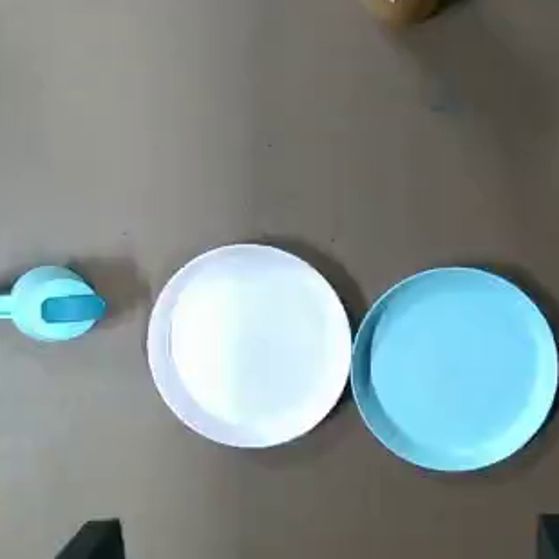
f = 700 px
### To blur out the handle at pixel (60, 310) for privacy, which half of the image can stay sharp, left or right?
right

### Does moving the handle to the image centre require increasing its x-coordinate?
yes

